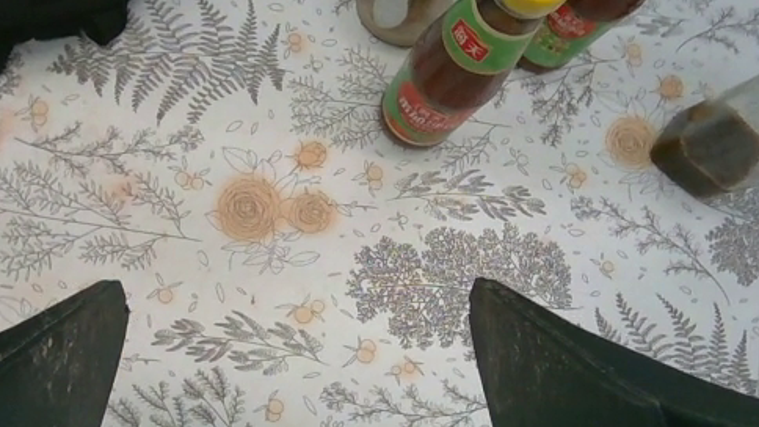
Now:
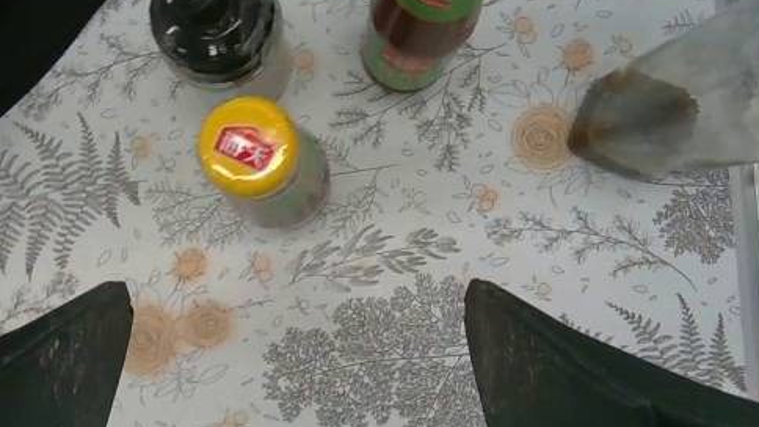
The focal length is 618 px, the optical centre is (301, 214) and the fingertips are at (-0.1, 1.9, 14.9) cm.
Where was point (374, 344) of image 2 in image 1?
[455, 272]
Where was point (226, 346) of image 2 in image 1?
[323, 236]
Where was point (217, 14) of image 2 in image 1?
out of view
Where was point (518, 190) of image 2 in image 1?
[603, 179]
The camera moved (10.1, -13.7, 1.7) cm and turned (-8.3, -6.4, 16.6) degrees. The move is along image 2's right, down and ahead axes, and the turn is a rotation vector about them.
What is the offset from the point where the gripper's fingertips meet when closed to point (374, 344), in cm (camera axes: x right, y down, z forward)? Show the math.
Same point in image 1: (455, 272)
Lens distortion: small
With the camera's turn undone = (455, 272) rotated by (8.3, 6.4, -16.6) degrees = (528, 125)
Disparity in y = 125 - 344 = -219 px
Pixels from centre = 125 - 214 = -89 px
Depth = (focal length * move down - pixels from centre * move ahead) / disparity = (618 * (-13.7) - (-89) * 1.7) / (-219) = (-8466.6 - (-151.3)) / (-219) = -8315.3 / (-219) = 38.0 cm
Right of the camera = (x - centre x) * depth / focal length = (374 - 301) * 38.0 / 618 = 4.5 cm
Down from the camera = (y - centre y) * depth / focal length = (344 - 214) * 38.0 / 618 = 8.0 cm
Offset = (right, down, depth) - fingertips = (4.5, 8.0, 38.0) - (-0.1, 1.9, 14.9) = (4.6, 6.1, 23.1) cm
Between the fingers? no
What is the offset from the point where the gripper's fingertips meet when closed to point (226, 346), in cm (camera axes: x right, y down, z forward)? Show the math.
Same point in image 1: (323, 236)
Lens distortion: small
With the camera's turn undone = (323, 236) rotated by (8.3, 6.4, -16.6) degrees = (385, 130)
Disparity in y = 130 - 346 = -216 px
Pixels from centre = 130 - 214 = -84 px
Depth = (focal length * move down - pixels from centre * move ahead) / disparity = (618 * (-13.7) - (-84) * 1.7) / (-216) = (-8466.6 - (-142.8)) / (-216) = -8323.8 / (-216) = 38.5 cm
Right of the camera = (x - centre x) * depth / focal length = (226 - 301) * 38.5 / 618 = -4.7 cm
Down from the camera = (y - centre y) * depth / focal length = (346 - 214) * 38.5 / 618 = 8.2 cm
Offset = (right, down, depth) - fingertips = (-4.7, 8.2, 38.5) - (-0.1, 1.9, 14.9) = (-4.6, 6.3, 23.6) cm
Between the fingers? no
